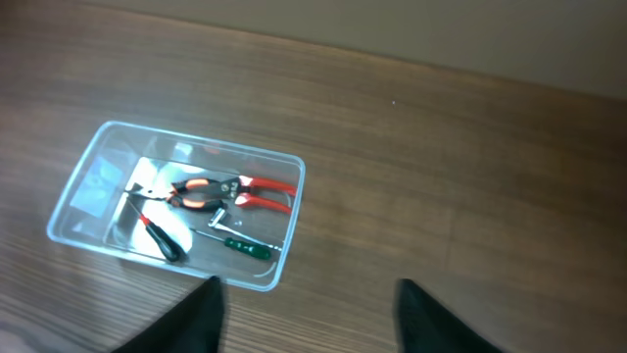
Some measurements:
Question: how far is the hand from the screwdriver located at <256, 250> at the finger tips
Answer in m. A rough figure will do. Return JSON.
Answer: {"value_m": 0.40}

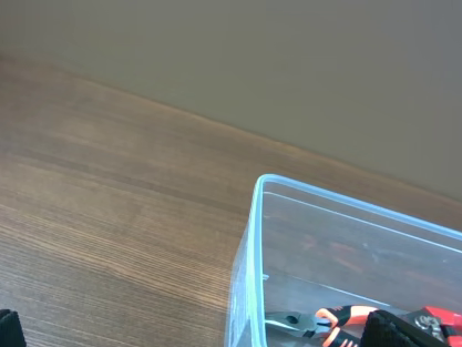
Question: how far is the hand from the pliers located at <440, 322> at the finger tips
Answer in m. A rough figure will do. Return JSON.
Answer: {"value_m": 0.33}

